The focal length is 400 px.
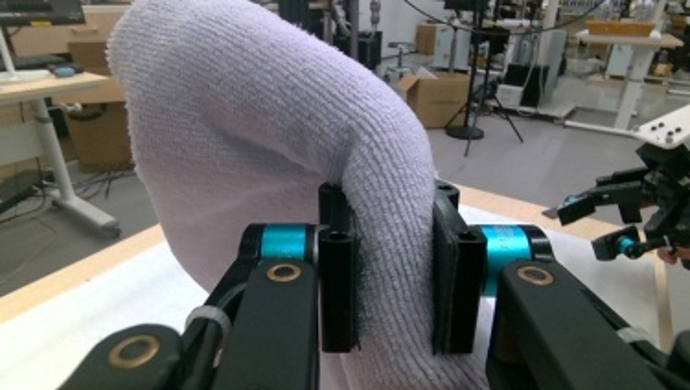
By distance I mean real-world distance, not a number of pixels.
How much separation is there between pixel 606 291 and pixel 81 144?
7.857 feet

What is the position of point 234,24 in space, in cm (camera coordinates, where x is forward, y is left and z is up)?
(9.4, 2.6, 4.1)

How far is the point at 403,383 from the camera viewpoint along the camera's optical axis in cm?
8.1

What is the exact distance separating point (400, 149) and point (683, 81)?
5655 millimetres

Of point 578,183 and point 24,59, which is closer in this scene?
point 24,59

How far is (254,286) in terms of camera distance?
66 mm

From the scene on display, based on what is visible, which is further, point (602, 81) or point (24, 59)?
point (602, 81)

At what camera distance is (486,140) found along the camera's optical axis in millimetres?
2749

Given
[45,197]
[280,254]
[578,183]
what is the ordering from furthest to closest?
[578,183], [45,197], [280,254]

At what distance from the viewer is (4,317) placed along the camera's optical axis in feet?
1.231

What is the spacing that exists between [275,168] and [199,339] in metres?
0.052

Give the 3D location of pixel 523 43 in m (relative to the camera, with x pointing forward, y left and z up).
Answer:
(3.140, -1.421, 1.209)

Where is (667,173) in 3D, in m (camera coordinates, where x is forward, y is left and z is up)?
(0.373, -0.304, 0.020)

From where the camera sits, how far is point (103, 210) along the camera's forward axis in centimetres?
179.5

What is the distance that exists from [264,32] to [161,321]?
350 mm

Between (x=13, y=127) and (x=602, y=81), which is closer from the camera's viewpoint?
(x=13, y=127)

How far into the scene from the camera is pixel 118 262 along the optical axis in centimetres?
45.4

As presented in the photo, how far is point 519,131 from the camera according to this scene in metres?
2.961

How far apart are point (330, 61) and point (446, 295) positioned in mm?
57

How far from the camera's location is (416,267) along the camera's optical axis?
8.3 cm

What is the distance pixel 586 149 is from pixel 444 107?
97.7 centimetres

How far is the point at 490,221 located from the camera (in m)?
0.554

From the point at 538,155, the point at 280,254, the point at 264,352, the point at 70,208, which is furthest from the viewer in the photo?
the point at 538,155
